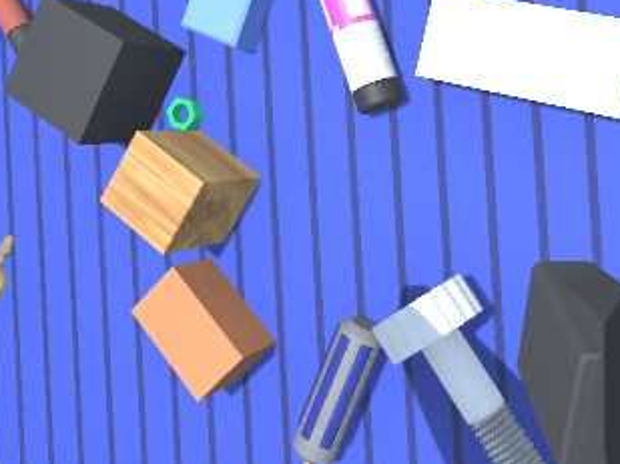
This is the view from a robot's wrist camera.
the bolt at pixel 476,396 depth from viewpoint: 31.5 centimetres
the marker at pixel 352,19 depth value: 32.7 centimetres
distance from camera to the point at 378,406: 35.9 centimetres
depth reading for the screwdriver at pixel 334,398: 34.6 centimetres
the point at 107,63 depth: 34.1 centimetres
